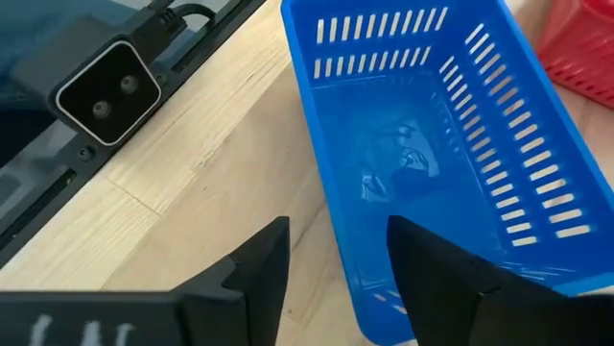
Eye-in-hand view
Is rightward gripper motion going to take it away from the red basket @ (577, 49)? -> no
To place the blue basket @ (448, 144) at the red basket @ (577, 49), which direction across the image would it travel, left or right? -> right
Does the blue basket @ (448, 144) need to move down or up in the image so that it reaches the red basket @ (577, 49)? -> up
If we drive the gripper forward 0.04m, do the fingertips go past the point where they'd be even with the blue basket @ (448, 144)? -> no
